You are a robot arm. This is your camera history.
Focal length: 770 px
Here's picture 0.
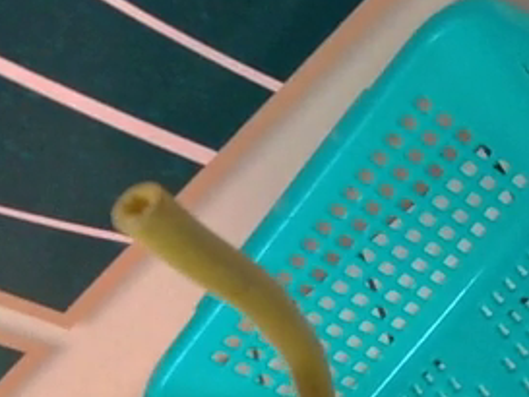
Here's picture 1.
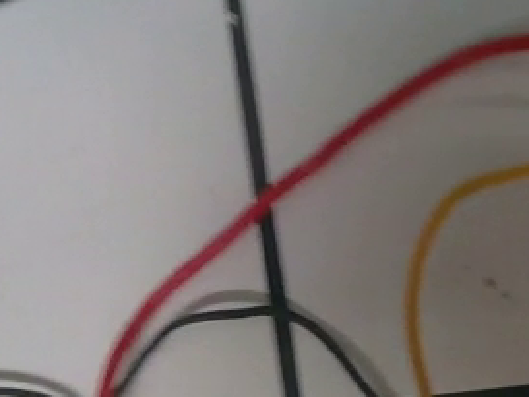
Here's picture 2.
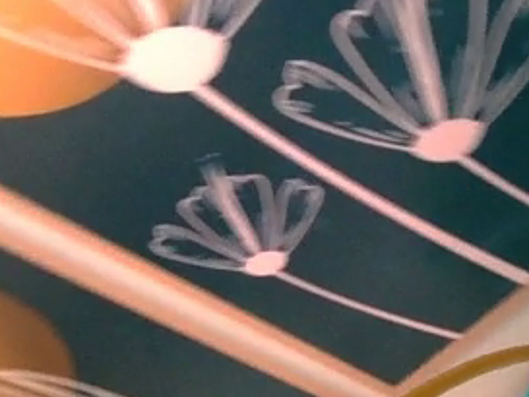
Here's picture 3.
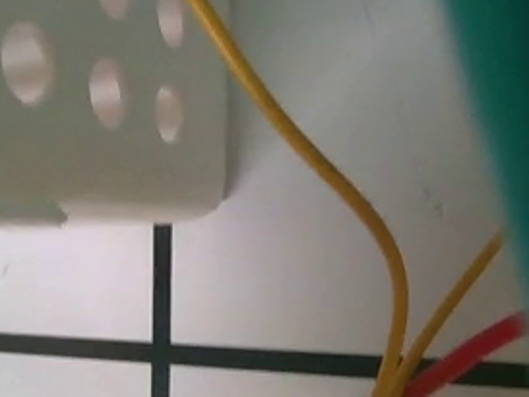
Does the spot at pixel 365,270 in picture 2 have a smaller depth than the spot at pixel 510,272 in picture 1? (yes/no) No
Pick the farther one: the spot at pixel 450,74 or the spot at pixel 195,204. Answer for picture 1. The spot at pixel 195,204
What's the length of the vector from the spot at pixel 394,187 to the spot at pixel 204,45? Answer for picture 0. 11.4 cm
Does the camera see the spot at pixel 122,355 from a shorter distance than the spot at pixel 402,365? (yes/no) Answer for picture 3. No
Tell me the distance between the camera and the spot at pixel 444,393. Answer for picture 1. 12.8 cm
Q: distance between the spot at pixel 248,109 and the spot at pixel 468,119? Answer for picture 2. 13.2 cm
